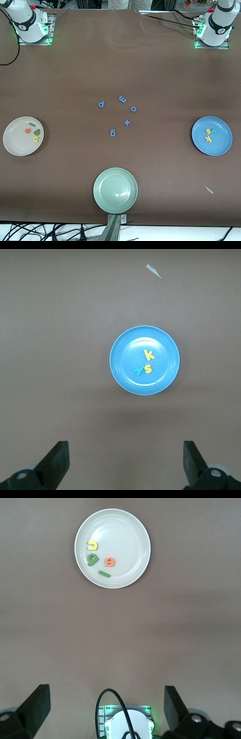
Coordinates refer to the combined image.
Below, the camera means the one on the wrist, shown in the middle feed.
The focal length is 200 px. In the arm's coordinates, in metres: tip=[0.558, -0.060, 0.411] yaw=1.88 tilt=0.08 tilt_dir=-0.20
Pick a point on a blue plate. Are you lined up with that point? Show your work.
Blue plate: pixel (125, 347)
Going straight down, the gripper lands at: (141, 371)
Gap right in the image ~ -0.044 m
Gap up in the image ~ 0.070 m
Image right, in the arm's axes = (cos(yaw), sin(yaw)) = (cos(1.88), sin(1.88)) = (-0.304, 0.953)
Image up, in the arm's axes = (-sin(yaw), cos(yaw)) = (-0.953, -0.304)
Move = gap right * image right + gap up * image up = -0.044 * (-0.304, 0.953) + 0.070 * (-0.953, -0.304) = (-0.053, -0.063) m
Target = tip + move = (0.558, -0.060) + (-0.053, -0.063) = (0.505, -0.123) m
Length of the move = sqrt((-0.053)**2 + (-0.063)**2) = 0.082 m
Lined up (within 0.02 m)? 0.082 >= 0.02, so no
